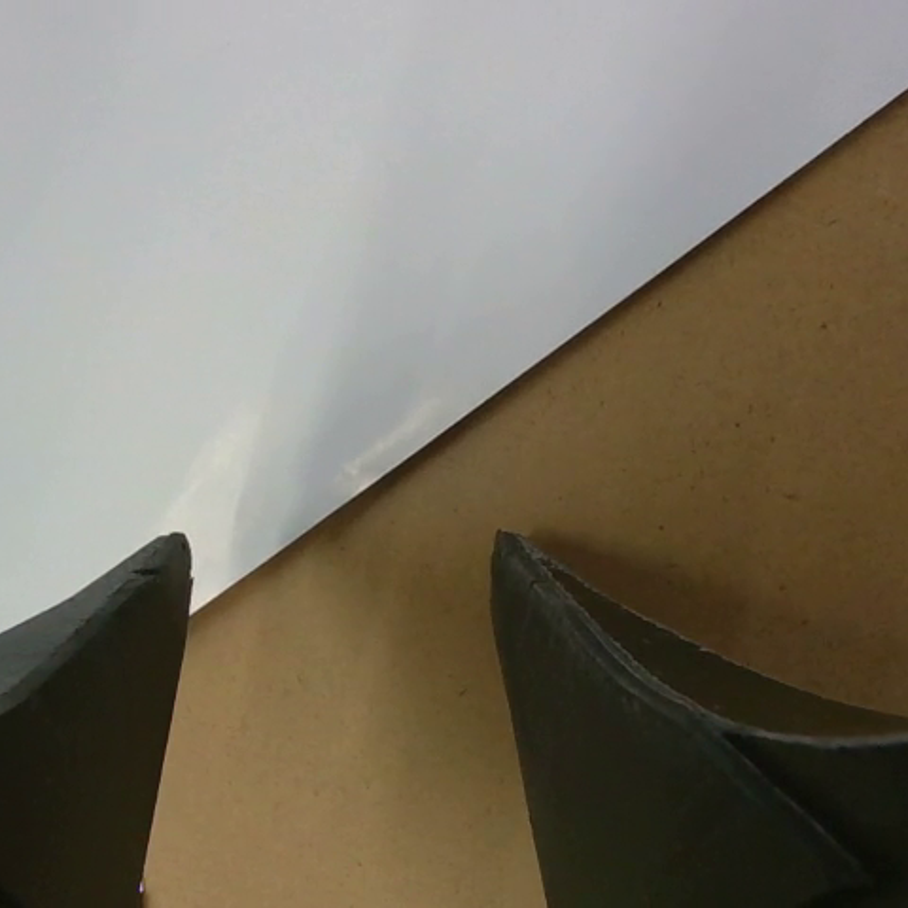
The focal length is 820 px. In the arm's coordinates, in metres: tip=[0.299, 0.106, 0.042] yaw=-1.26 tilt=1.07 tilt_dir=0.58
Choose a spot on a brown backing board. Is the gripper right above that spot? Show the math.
Brown backing board: pixel (823, 453)
Spot straight below the gripper: (381, 551)
Offset right in the image ≈ 0.080 m
Offset up in the image ≈ 0.015 m
Image right, in the arm's axes = (cos(yaw), sin(yaw)) = (cos(-1.26), sin(-1.26)) = (0.306, -0.952)
Image up, in the arm's axes = (-sin(yaw), cos(yaw)) = (0.952, 0.306)
Move = offset right × image right + offset up × image up = 0.080 × (0.306, -0.952) + 0.015 × (0.952, 0.306) = (0.039, -0.072) m
Goal = tip + move = (0.299, 0.106) + (0.039, -0.072) = (0.338, 0.034) m
Length of the move = √(0.039² + (-0.072)²) = 0.082 m
Lined up (within 0.02 m)? 0.082 ≥ 0.02, so no
